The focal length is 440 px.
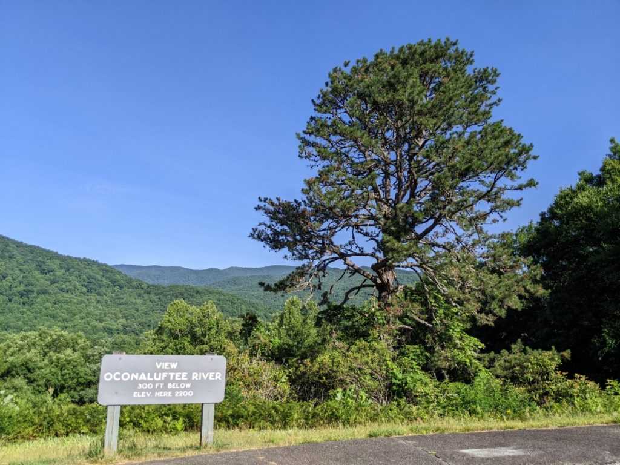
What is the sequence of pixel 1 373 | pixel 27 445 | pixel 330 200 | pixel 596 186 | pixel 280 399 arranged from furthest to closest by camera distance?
pixel 1 373 > pixel 596 186 > pixel 330 200 > pixel 280 399 > pixel 27 445

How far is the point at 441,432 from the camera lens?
7.31 m

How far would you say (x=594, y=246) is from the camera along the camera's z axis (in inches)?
856

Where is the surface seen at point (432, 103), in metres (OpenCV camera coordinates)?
(4.35, -4.57, 15.66)

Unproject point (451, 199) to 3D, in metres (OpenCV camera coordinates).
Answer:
(4.79, -1.12, 14.95)

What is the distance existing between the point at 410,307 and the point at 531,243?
12.8 m

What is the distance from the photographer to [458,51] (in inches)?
699

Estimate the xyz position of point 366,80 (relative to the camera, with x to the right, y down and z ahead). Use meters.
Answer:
(2.04, -5.54, 16.05)

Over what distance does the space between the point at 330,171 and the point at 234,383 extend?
25.1ft

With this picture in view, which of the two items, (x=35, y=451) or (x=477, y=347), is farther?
(x=477, y=347)

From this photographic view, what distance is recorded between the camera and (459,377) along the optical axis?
49.5 ft

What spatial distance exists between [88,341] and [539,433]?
72498 mm

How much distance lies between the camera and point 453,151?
590 inches

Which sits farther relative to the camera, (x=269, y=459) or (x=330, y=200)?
(x=330, y=200)

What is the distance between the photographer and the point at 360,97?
16.6m

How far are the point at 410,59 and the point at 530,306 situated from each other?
45.7 ft

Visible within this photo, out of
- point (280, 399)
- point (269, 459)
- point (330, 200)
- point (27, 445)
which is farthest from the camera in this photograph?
point (330, 200)

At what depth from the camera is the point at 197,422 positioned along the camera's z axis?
8711 mm

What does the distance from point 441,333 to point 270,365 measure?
6280 millimetres

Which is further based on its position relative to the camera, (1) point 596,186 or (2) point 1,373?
(2) point 1,373

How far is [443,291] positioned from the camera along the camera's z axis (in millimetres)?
15078

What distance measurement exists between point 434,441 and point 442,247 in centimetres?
1021

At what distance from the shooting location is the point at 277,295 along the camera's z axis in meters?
17.2
